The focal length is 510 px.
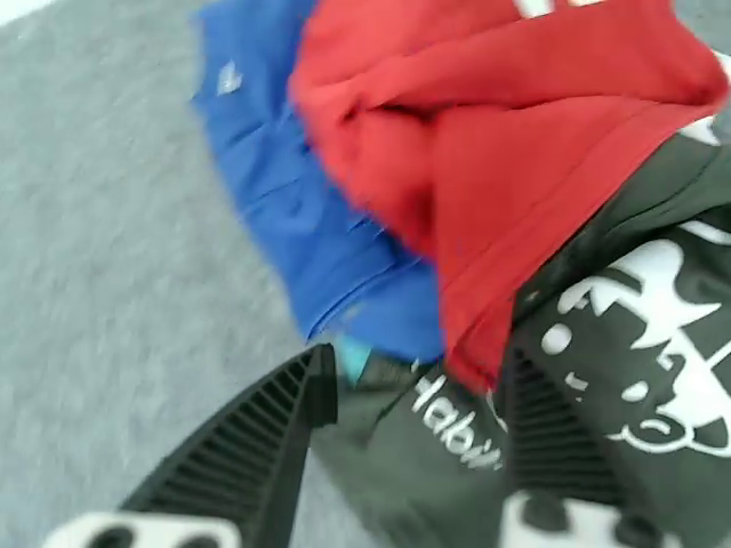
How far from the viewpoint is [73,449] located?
0.317 m

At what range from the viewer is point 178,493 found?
0.083 meters

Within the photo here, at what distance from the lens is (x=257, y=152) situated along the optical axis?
11.61 inches

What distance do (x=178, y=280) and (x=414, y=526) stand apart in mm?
195

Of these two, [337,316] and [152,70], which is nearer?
[337,316]

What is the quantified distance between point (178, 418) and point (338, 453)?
0.107m

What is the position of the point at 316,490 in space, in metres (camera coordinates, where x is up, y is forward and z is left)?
(-0.123, 0.296, 0.027)

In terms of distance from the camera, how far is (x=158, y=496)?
0.082m

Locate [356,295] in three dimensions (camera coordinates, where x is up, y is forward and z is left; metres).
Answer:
(-0.010, 0.266, 0.003)

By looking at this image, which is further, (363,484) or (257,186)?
(257,186)

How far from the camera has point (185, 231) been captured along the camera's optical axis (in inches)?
12.70

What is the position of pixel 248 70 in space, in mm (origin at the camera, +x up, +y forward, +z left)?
(118, 299, 66)

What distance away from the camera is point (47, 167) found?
340 mm

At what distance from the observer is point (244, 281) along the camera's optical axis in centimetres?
31.4

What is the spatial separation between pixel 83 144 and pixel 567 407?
34.3 centimetres

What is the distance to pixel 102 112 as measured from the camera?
0.339 m

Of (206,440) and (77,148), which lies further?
(77,148)

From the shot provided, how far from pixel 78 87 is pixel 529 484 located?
37.3cm

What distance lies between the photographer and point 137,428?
0.313m

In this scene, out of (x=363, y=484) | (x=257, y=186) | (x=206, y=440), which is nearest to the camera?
(x=206, y=440)

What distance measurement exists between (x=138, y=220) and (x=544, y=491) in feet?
1.005

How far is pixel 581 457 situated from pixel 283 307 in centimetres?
23.6

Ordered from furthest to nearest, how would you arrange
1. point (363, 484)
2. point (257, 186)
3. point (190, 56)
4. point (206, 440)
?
point (190, 56) → point (257, 186) → point (363, 484) → point (206, 440)
